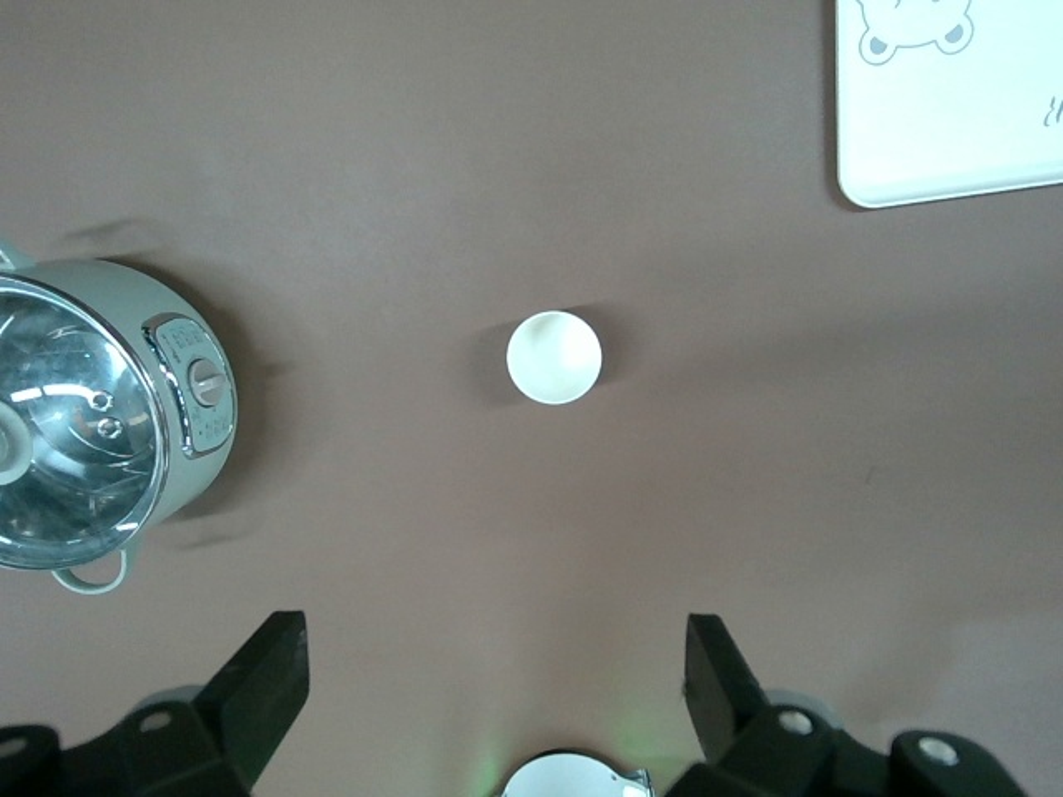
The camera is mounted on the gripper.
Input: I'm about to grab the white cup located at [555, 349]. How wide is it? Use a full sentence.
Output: In reality, the white cup located at [555, 349] is 3.3 inches wide.
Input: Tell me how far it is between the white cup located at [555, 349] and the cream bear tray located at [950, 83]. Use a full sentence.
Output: As the crow flies, the white cup located at [555, 349] to the cream bear tray located at [950, 83] is 15.9 inches.
